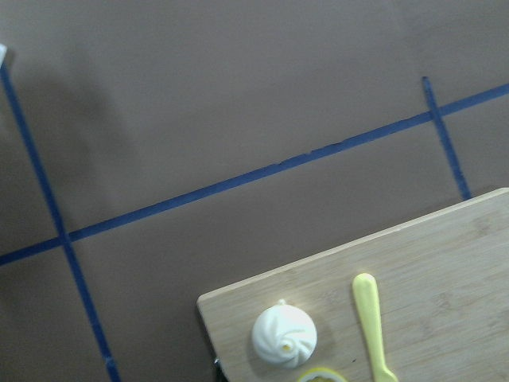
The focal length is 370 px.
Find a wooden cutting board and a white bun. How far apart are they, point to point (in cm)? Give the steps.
Wooden cutting board: pixel (445, 270), depth: about 35.7 cm
White bun: pixel (285, 335), depth: about 33.9 cm
Gap in the image plane: about 16.6 cm
Depth gap = 35.7 - 33.9 = 1.8 cm
Distance = sqrt(gap in the image plane^2 + depth gap^2) = sqrt(16.6^2 + 1.8^2) = 16.7 cm
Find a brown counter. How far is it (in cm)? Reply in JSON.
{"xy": [238, 95], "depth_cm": 37.7}
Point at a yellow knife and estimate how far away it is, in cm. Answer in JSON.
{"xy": [371, 318], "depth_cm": 35.7}
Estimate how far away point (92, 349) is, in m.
0.381
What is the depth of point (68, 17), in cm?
38.1
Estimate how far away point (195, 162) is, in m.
0.378
